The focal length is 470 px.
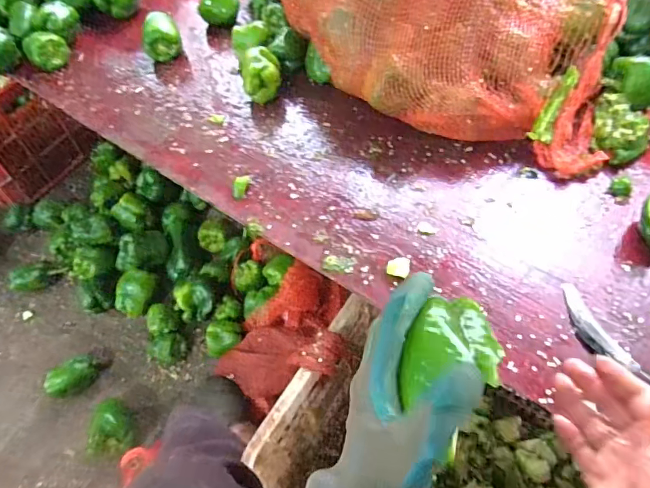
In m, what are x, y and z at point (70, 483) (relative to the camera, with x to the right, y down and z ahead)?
(-0.409, 0.384, 0.755)

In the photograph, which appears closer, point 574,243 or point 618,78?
point 574,243

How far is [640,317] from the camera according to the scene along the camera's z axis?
51.5cm

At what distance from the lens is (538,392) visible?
1.571 ft

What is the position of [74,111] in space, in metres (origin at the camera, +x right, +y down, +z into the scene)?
(-0.426, -0.226, 0.801)

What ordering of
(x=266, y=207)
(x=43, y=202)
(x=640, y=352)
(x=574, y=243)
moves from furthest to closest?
(x=43, y=202) > (x=266, y=207) > (x=574, y=243) > (x=640, y=352)

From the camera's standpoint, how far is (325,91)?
31.18 inches

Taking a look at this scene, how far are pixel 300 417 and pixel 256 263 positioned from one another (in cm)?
38.7

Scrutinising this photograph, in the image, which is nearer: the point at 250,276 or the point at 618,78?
the point at 618,78

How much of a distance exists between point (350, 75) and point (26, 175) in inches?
31.64

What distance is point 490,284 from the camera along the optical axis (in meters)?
0.553

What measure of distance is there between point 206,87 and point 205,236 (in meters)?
0.303

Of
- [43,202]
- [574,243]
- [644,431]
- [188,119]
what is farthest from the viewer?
[43,202]

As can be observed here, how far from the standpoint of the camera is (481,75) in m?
0.634

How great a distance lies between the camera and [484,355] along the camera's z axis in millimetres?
312

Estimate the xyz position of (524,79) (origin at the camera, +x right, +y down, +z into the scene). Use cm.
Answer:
(26.6, -22.0, 62.8)

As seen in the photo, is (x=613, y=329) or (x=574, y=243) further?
(x=574, y=243)

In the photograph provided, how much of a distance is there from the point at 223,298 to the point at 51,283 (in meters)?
0.366

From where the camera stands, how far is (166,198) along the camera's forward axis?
1.015 metres

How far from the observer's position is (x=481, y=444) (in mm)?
748

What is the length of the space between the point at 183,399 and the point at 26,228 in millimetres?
528

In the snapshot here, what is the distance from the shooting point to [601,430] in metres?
0.382

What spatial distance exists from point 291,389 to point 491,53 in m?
0.511
